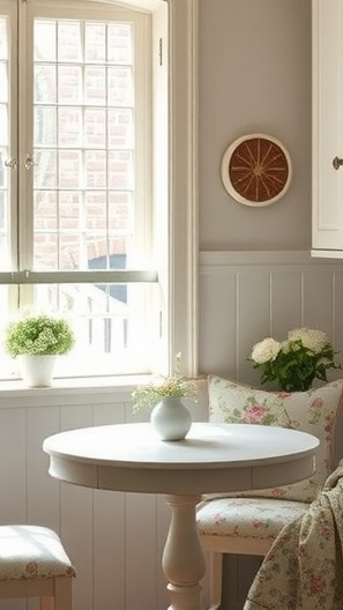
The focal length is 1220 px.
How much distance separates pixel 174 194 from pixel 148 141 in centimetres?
30

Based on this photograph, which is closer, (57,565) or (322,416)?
(57,565)

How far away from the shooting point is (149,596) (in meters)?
4.50

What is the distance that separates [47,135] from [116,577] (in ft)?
5.37

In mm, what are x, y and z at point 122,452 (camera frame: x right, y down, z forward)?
(-141, 428, 3563)

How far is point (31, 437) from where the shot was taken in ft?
14.2

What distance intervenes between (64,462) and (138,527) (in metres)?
0.96

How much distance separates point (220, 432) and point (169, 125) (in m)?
1.21

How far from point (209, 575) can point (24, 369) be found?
102 cm

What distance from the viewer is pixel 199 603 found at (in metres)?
3.82

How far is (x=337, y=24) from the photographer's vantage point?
13.9ft

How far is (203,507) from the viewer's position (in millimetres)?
4223

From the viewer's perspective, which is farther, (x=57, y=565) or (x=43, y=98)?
(x=43, y=98)

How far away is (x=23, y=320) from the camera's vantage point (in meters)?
4.36

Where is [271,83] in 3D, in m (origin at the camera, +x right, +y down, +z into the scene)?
(0.38, -0.83, 4.60)

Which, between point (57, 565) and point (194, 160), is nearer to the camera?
point (57, 565)

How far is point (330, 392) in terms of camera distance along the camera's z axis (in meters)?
4.39

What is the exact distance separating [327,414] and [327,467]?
0.20 m

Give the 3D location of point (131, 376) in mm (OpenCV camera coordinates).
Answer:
(-153, 268, 4624)

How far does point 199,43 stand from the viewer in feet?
14.8

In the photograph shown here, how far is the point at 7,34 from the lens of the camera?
448 cm
